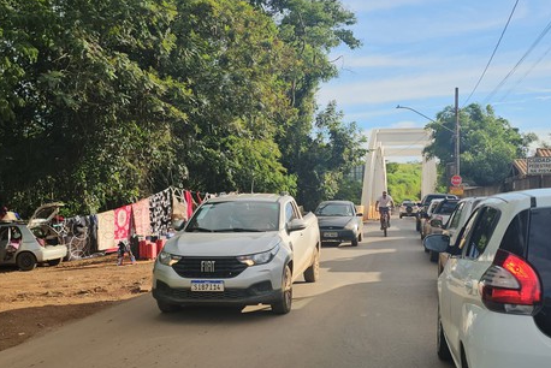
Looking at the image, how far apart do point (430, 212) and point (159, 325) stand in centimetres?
1522

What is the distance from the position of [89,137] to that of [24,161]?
2476 mm

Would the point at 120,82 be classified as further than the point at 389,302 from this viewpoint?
Yes

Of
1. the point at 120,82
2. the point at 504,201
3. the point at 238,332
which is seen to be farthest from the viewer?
the point at 120,82

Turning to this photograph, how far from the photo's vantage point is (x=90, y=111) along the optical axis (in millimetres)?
20055

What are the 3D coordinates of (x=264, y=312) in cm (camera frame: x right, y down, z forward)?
(-17, 187, 911)

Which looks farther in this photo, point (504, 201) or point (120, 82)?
point (120, 82)

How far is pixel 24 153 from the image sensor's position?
820 inches

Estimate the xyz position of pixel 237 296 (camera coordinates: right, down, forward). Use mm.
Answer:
(-499, 1479, 8205)

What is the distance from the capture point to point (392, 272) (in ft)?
46.5

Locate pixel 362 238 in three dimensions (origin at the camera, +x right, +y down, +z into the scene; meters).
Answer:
(3.67, 2.30, 26.29)

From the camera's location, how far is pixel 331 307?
9.52 metres

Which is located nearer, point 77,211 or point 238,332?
point 238,332

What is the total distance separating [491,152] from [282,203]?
4558 cm

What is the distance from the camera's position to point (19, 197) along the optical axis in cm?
2210

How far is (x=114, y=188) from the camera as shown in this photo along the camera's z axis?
72.1ft

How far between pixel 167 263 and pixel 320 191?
35.1 metres

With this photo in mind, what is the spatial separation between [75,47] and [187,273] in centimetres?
1092

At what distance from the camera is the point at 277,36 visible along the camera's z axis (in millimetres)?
38717

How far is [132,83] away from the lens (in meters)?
19.0

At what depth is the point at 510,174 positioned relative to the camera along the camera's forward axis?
47074 mm

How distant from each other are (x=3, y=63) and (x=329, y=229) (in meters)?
11.8

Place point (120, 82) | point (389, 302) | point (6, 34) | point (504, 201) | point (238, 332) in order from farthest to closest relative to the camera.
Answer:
point (120, 82), point (6, 34), point (389, 302), point (238, 332), point (504, 201)
